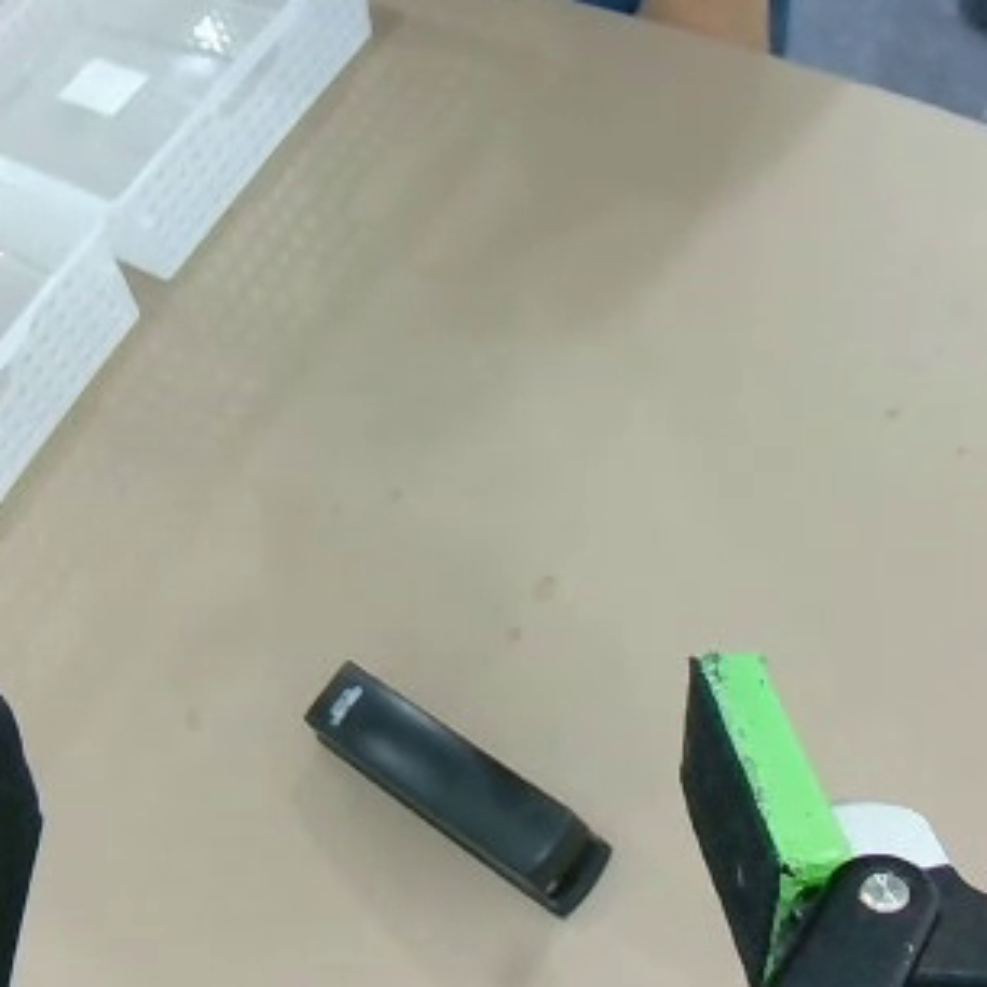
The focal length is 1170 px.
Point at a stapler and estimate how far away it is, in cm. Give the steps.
Position in the image: (454, 794)
Edge pixels: (323, 688), (592, 885)
Span in pixels = √((592 − 323)² + (885 − 688)²) = 333 px
Real span ≈ 11.9 cm
Distance = focal length × real span / span in pixels = 1170 × 11.9 / 333 = 41.8 cm
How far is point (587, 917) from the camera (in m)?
0.40
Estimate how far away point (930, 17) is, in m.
1.78
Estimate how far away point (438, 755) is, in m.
0.40
